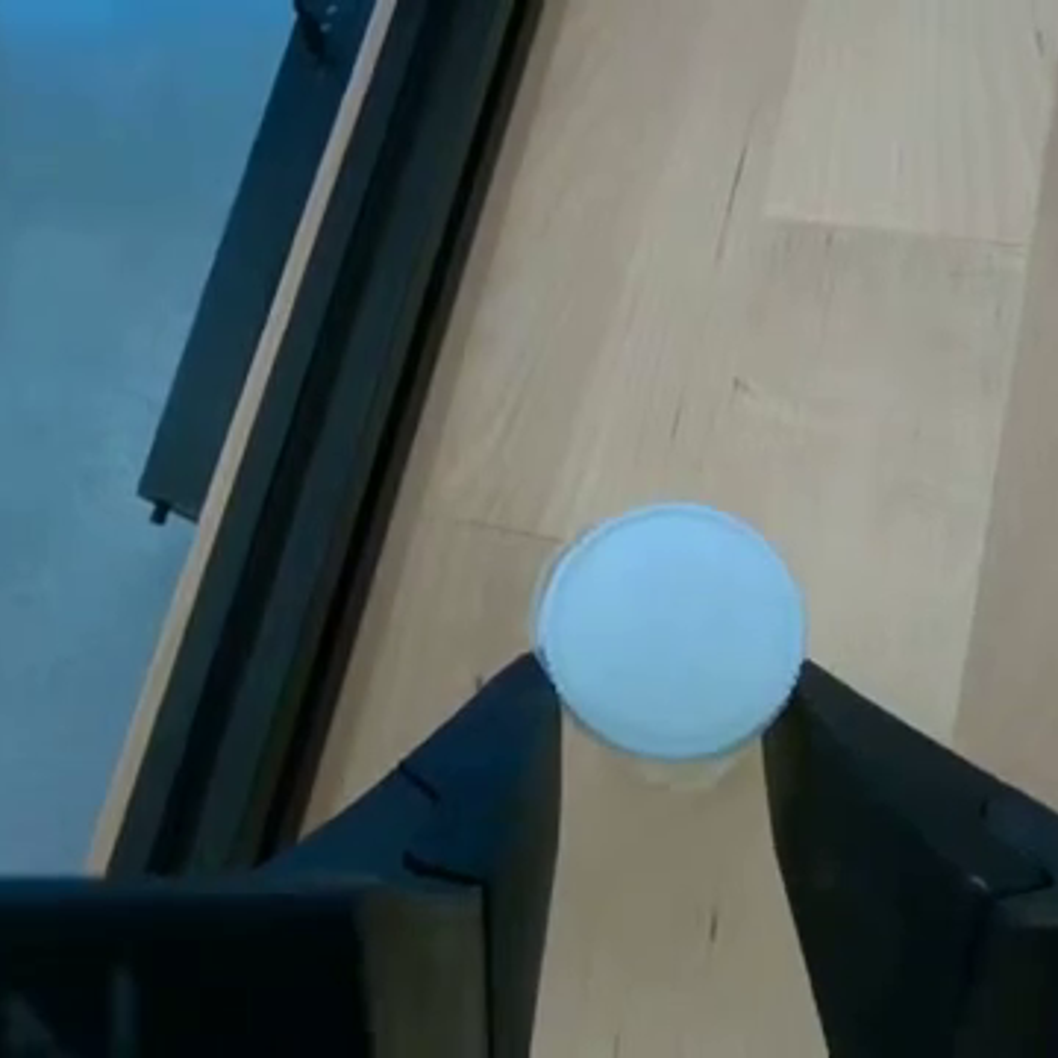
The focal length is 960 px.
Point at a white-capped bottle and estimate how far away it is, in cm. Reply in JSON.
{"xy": [668, 636], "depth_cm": 9.6}
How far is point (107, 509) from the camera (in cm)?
110.4
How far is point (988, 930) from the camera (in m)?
0.056
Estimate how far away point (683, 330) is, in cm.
16.8
